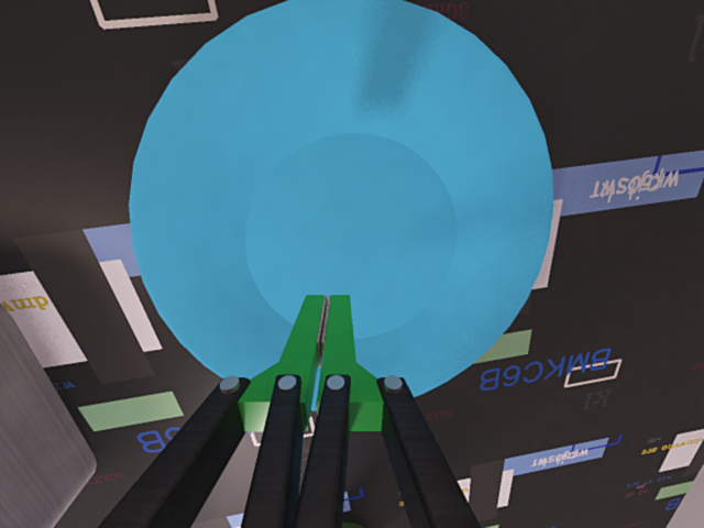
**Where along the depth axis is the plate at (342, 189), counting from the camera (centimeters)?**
Looks like 15.5 centimeters.

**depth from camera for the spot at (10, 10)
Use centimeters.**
Its depth is about 11.6 centimeters.

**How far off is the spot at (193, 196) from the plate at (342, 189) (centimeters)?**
Close to 8.3 centimeters.

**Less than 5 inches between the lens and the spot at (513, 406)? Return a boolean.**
False

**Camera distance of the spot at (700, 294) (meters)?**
0.225 meters from the camera.

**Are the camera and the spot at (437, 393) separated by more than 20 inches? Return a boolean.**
False

